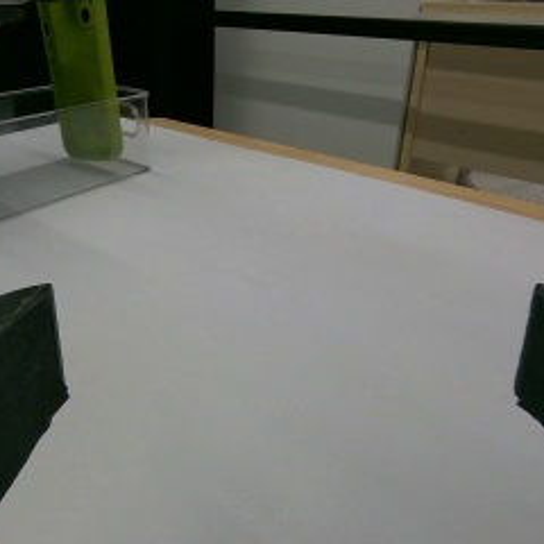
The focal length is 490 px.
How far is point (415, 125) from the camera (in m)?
1.472
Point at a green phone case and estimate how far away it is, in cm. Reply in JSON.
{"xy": [75, 35], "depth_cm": 44.2}
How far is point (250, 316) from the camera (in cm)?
27.6
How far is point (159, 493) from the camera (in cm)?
17.9
